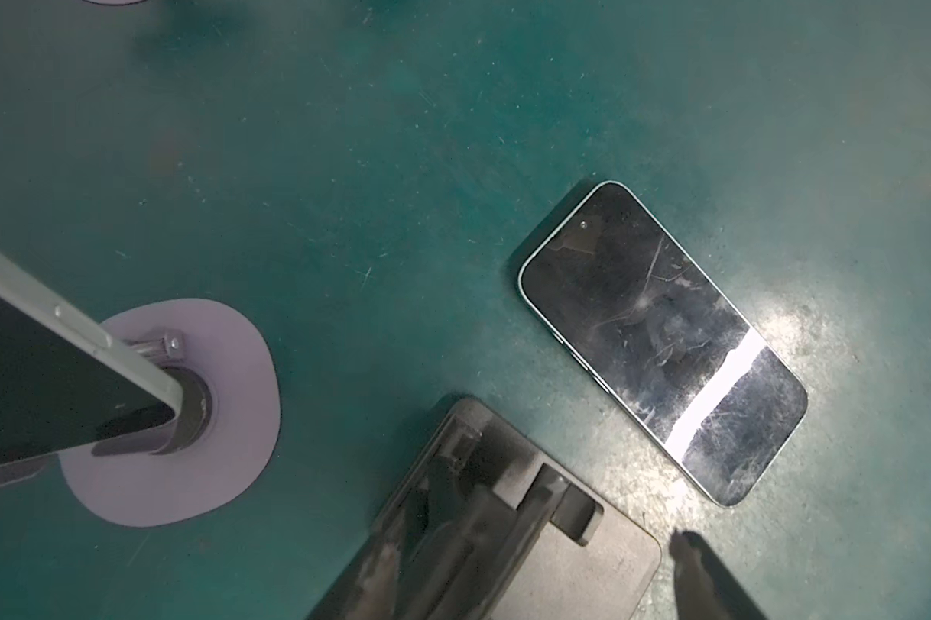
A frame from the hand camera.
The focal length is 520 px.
Q1. If the dark phone at pixel 660,340 were pushed to the left in the image, would it end up nearer the photo's centre?
A1. yes

Q2. Suppose the picture is rotated 360 degrees. Which side of the gripper would the dark phone at pixel 660,340 then be on, right or left?
A2. right

